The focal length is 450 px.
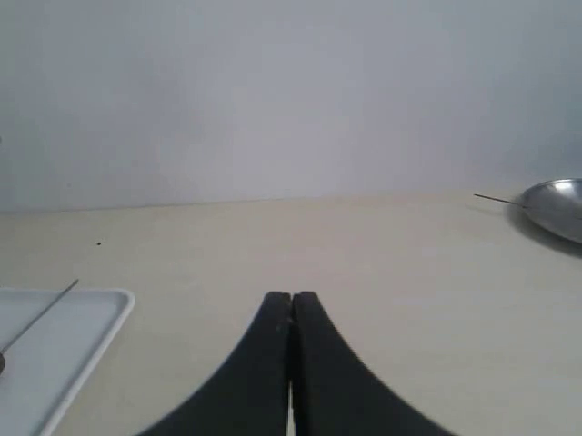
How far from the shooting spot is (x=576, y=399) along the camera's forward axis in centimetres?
34.6

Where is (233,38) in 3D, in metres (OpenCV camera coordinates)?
(-0.075, -0.215, 0.598)

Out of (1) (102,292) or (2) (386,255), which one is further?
(2) (386,255)

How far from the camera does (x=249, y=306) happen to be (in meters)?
0.467

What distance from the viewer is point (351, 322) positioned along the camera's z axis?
0.436 m

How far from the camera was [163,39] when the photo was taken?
0.600m

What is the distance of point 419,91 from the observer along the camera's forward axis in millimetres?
627

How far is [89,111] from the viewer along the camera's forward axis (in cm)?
65.6

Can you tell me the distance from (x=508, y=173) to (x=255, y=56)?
417mm

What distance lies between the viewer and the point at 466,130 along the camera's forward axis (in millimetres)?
655

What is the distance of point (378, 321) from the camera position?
437mm

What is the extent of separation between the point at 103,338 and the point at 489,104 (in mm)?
569

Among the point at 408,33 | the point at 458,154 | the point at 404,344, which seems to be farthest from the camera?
the point at 458,154

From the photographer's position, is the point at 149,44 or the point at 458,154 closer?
the point at 149,44

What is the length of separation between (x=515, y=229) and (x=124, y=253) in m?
0.512

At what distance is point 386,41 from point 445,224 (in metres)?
0.257

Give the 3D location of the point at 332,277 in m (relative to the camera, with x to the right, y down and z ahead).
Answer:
(0.049, 0.088, 0.510)

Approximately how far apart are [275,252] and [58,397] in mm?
276

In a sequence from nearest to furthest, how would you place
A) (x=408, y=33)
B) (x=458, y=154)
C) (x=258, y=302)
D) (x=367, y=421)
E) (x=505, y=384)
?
(x=367, y=421) < (x=505, y=384) < (x=258, y=302) < (x=408, y=33) < (x=458, y=154)

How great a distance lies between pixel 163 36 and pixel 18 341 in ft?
1.313

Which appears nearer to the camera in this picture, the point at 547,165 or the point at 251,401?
the point at 251,401

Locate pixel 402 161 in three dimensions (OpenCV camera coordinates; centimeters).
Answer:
(17.1, -6.0, 68.2)

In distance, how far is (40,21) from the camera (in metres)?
0.594
